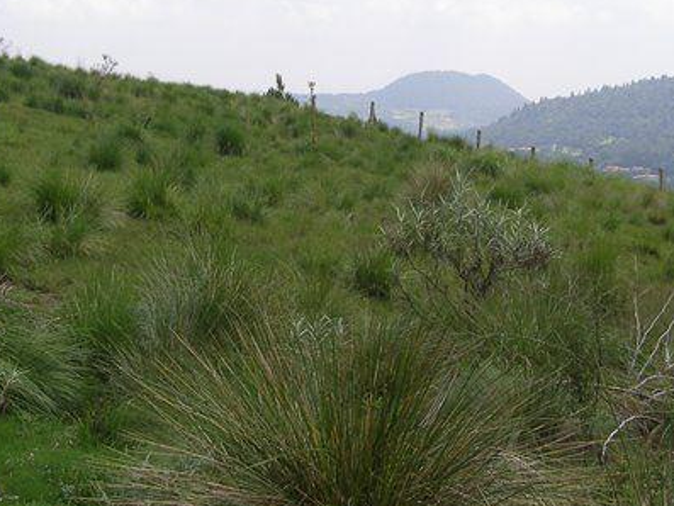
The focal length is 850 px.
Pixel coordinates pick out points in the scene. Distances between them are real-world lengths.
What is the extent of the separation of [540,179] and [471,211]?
5.98 m

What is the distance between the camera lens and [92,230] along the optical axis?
279 inches

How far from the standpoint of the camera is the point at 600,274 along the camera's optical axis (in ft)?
23.6

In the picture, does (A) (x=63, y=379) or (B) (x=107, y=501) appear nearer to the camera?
(B) (x=107, y=501)

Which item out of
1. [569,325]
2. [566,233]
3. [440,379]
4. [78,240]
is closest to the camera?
[440,379]

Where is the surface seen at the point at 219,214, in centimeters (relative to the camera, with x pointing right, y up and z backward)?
(-108, 36, -784)

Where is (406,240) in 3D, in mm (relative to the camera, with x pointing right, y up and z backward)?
(577, 108, -7033)

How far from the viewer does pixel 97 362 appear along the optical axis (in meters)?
4.66

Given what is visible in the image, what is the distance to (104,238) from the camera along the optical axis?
23.1ft

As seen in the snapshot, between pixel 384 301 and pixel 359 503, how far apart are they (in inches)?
159

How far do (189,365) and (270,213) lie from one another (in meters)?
5.04

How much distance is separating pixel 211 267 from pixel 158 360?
41.7 inches

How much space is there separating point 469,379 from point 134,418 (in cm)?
174

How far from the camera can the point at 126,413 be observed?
4.09m

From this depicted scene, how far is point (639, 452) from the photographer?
105 inches

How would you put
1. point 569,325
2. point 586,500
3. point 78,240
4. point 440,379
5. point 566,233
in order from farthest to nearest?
point 566,233, point 78,240, point 569,325, point 440,379, point 586,500

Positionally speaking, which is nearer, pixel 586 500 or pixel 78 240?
pixel 586 500

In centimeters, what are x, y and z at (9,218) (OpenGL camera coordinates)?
(-276, 30, -714)

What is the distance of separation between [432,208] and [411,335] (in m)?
4.21

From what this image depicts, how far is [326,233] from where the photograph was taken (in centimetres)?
824

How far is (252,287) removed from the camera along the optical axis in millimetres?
5053

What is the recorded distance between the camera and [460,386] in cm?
309

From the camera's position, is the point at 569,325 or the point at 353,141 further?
the point at 353,141
